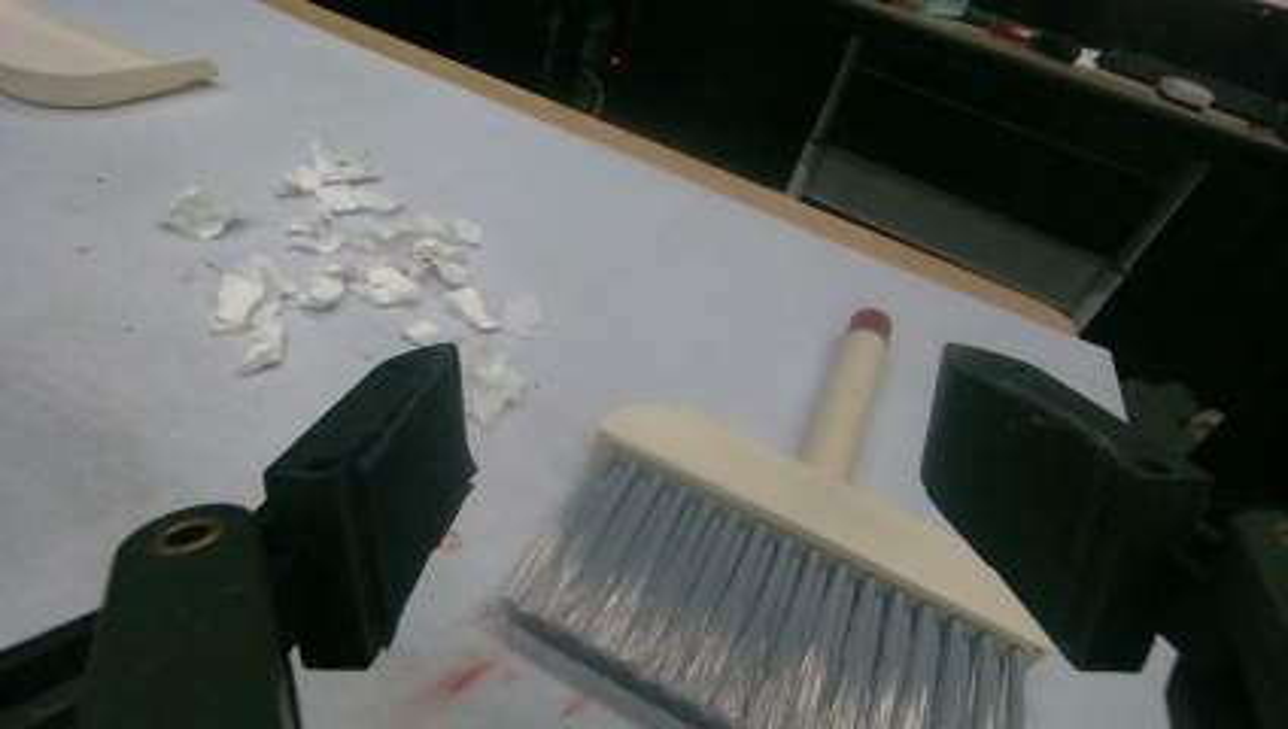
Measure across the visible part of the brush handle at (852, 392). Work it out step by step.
Actual size ≈ 2.2 cm
Endpoints: (828, 385), (874, 400)
Size in the image = sqrt((874 - 828)^2 + (400 - 385)^2) = 48 px
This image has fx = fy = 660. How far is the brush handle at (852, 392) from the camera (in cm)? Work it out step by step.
Distance from the camera = focal length * actual size / size in the image = 660 * 2.2 / 48 = 30.3 cm
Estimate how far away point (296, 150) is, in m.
0.38
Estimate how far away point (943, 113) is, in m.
1.48
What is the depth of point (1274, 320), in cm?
140.1
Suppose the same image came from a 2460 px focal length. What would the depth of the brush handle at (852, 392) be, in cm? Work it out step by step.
Distance from the camera = focal length * actual size / size in the image = 2460 * 2.2 / 48 = 112.8 cm
